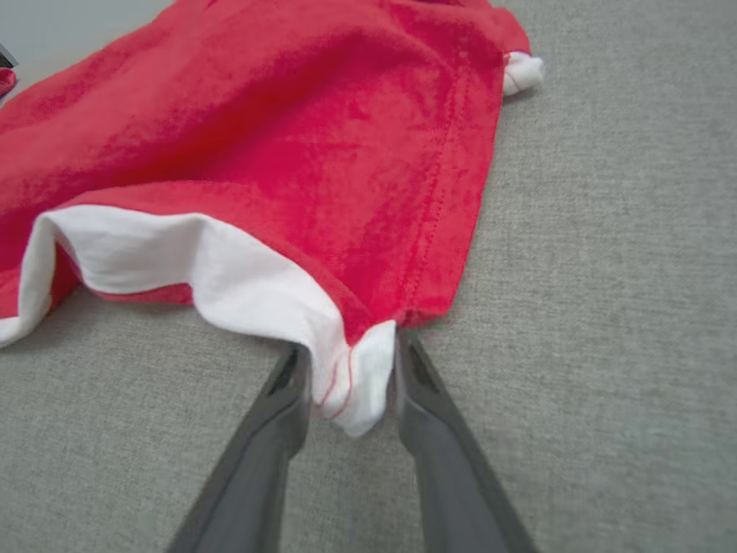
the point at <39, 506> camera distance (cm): 12
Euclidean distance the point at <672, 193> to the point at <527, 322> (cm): 6
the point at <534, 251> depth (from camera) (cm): 12
